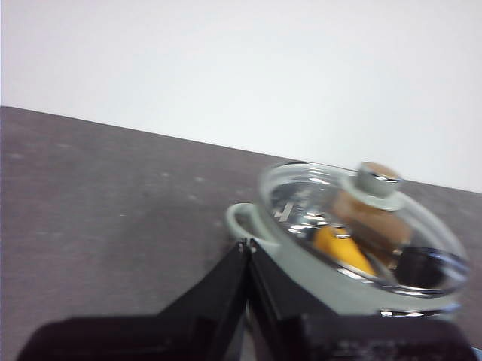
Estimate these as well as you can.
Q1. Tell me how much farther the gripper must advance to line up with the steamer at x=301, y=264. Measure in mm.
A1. 142 mm

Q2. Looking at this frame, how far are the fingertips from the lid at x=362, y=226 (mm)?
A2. 301 mm

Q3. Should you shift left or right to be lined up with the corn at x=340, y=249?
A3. right

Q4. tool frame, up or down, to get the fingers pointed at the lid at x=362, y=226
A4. down

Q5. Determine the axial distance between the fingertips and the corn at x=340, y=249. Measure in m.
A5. 0.239 m

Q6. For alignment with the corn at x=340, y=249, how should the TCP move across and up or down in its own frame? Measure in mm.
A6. right: 112 mm; down: 148 mm

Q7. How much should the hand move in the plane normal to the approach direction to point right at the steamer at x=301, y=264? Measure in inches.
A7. right: 1.9 in; down: 4.1 in

